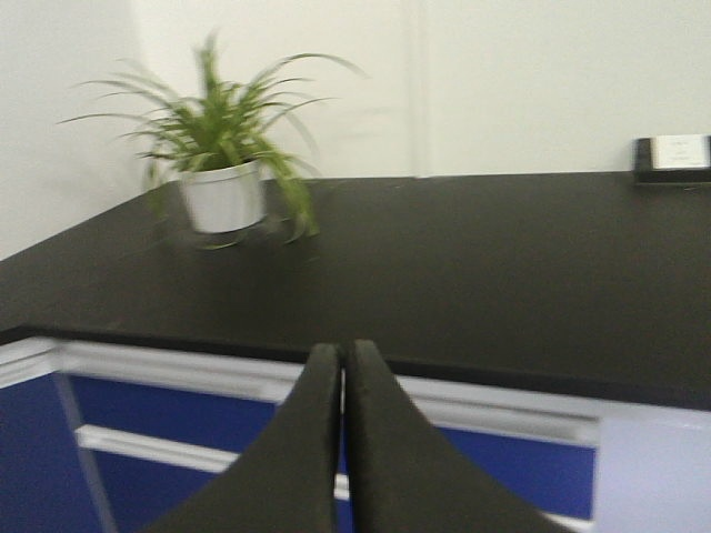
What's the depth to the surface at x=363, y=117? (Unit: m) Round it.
1.31
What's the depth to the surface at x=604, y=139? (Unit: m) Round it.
1.03
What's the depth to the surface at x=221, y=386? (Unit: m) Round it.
0.78
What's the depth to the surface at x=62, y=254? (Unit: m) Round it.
1.11
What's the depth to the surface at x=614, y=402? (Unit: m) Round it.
0.52
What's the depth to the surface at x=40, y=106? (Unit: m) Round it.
1.16
